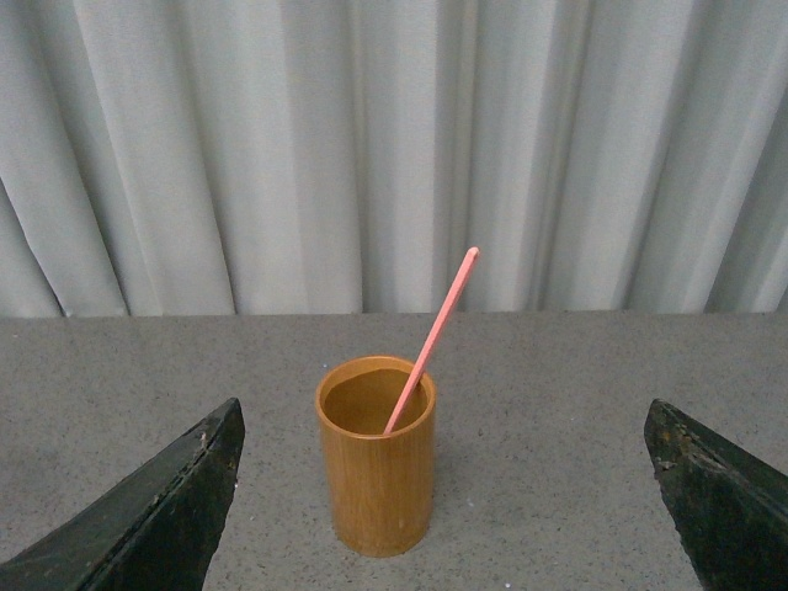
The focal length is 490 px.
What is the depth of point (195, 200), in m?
0.57
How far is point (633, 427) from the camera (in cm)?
47.5
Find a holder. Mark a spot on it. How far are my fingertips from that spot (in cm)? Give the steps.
Where the fingertips would meet: at (433, 411), depth ≈ 10.0 cm
Holder: at (378, 459), depth ≈ 30.8 cm
Ahead = object depth − fingertip depth = 30.8 − 10.0 = 20.8 cm
Right of the fingertips ≈ -1.8 cm
Down from the fingertips ≈ 7.7 cm
Total distance = √(ahead² + right² + down²) = √(20.8² + (-1.8)² + 7.7²) = 22.3 cm
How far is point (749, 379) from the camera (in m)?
0.54
